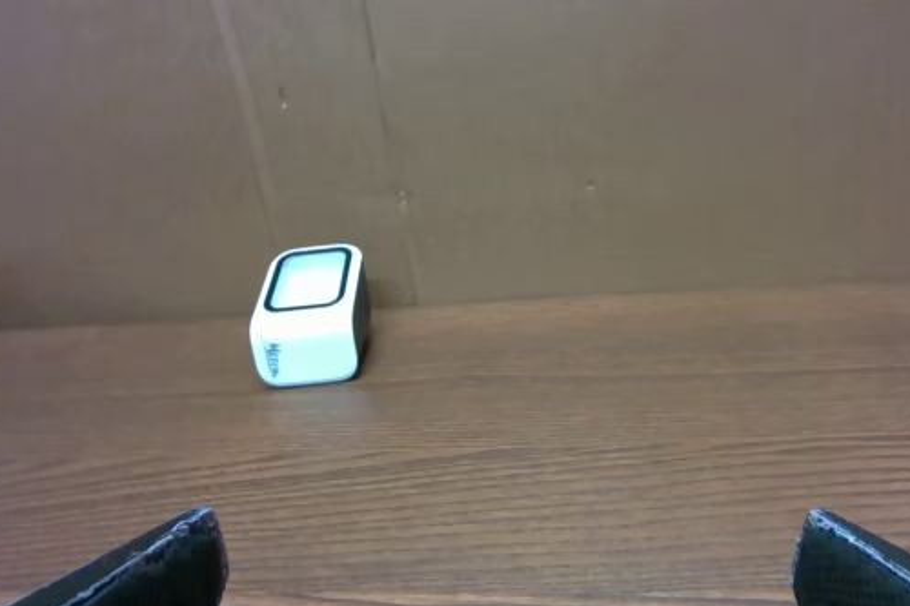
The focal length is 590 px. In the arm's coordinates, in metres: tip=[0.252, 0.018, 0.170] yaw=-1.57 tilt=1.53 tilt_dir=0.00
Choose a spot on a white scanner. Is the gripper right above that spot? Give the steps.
White scanner: pixel (313, 315)
Going straight down, the gripper lands: below the picture
Error right in the picture ≈ -0.178 m
Error up in the picture ≈ 0.379 m
Picture right, in the arm's axes = (cos(yaw), sin(yaw)) = (cos(-1.57), sin(-1.57)) = (0.001, -1.000)
Picture up, in the arm's axes = (-sin(yaw), cos(yaw)) = (1.000, 0.001)
Move = error right · picture right + error up · picture up = -0.178 · (0.001, -1.000) + 0.379 · (1.000, 0.001) = (0.379, 0.178) m
New position = tip + move = (0.252, 0.018) + (0.379, 0.178) = (0.631, 0.196) m
Length of the move = √(0.379² + 0.178²) = 0.419 m
Lined up (within 0.02 m)? 0.419 ≥ 0.02, so no
